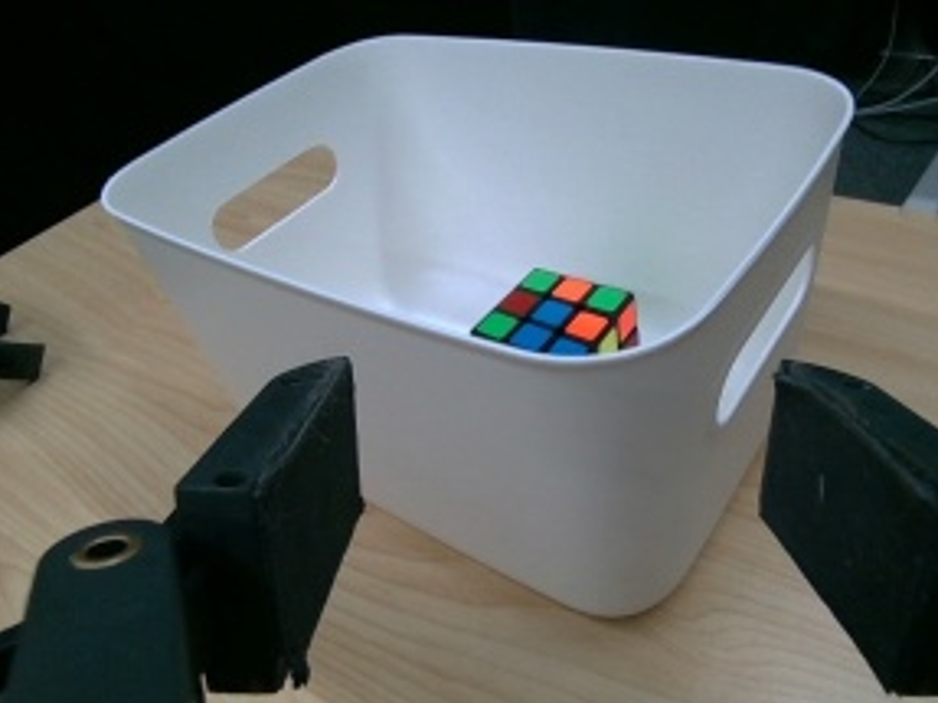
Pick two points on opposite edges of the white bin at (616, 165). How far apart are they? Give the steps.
Actual span ~ 22.1 cm
Edge pixels: (380, 505), (512, 43)
Span in the image = sqrt((512 - 380)**2 + (505 - 43)**2) = 480 px
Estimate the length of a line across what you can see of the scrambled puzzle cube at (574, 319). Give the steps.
Actual span ~ 6.3 cm
Edge pixels: (502, 301), (635, 334)
Span in the image = sqrt((635 - 502)**2 + (334 - 301)**2) = 137 px
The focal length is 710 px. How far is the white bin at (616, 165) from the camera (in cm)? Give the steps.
Distance from the camera = focal length * actual span / span in the image = 710 * 22.1 / 480 = 32.7 cm
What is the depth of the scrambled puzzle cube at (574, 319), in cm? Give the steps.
Distance from the camera = focal length * actual span / span in the image = 710 * 6.3 / 137 = 32.6 cm
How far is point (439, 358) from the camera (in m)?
0.195
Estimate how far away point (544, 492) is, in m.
0.218
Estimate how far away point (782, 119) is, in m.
0.274
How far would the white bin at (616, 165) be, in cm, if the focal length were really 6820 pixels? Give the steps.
Distance from the camera = focal length * actual span / span in the image = 6820 * 22.1 / 480 = 314.0 cm
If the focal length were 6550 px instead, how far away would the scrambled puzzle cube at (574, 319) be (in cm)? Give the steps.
Distance from the camera = focal length * actual span / span in the image = 6550 * 6.3 / 137 = 301.2 cm
